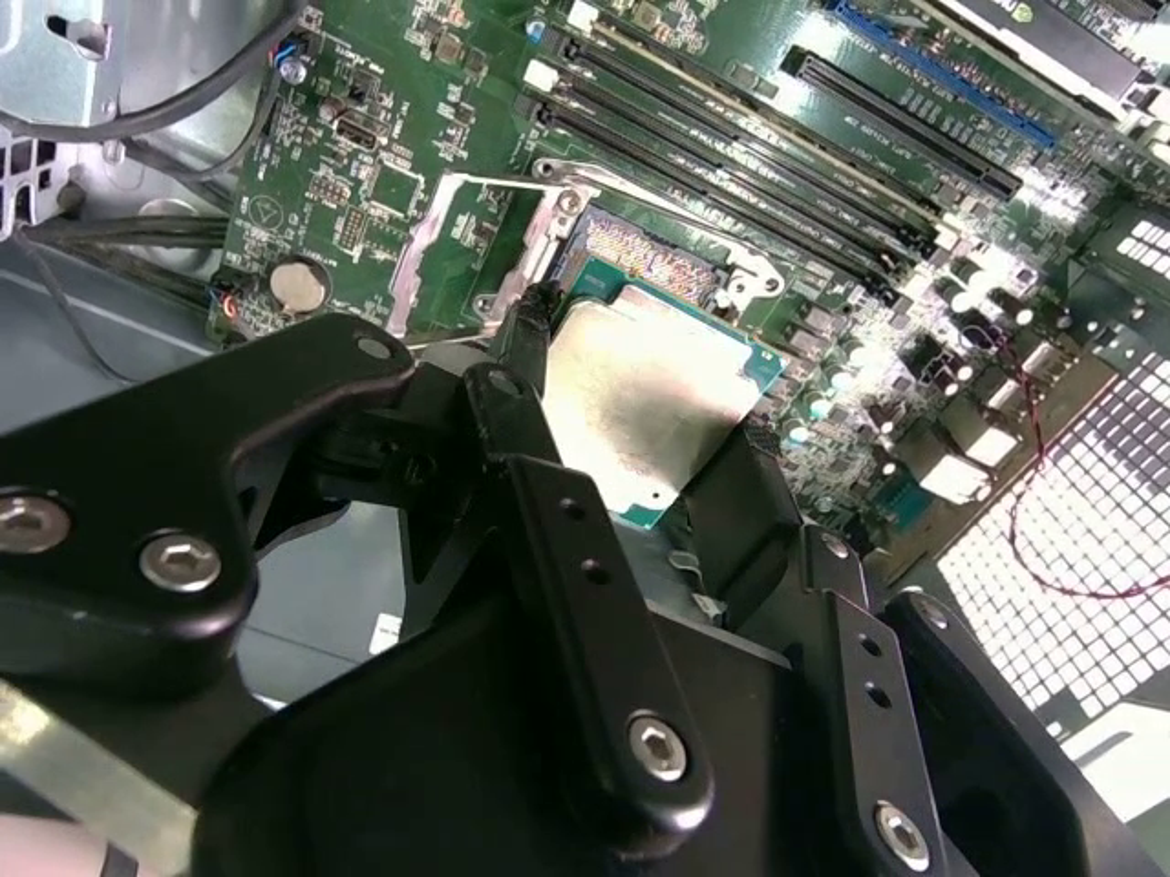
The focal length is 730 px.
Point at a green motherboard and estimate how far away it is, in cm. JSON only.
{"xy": [880, 147], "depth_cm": 24.4}
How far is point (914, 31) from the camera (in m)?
0.220
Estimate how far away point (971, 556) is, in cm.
28.6
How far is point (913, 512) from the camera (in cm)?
32.1
